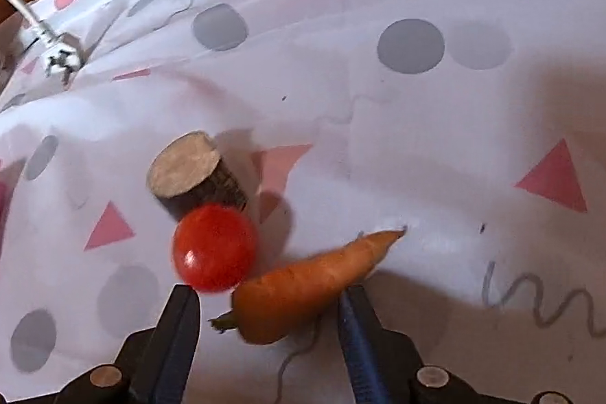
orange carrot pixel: (311, 284)
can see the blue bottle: No
